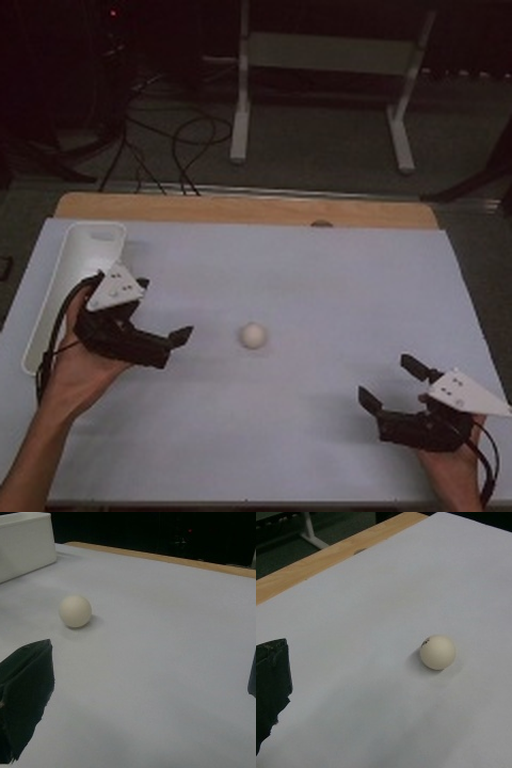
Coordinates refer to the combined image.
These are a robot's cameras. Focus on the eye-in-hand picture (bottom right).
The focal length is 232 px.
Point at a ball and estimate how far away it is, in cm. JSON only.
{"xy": [436, 652], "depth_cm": 25.0}
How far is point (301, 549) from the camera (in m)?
1.679
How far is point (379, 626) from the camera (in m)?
0.321
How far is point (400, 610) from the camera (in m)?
0.342
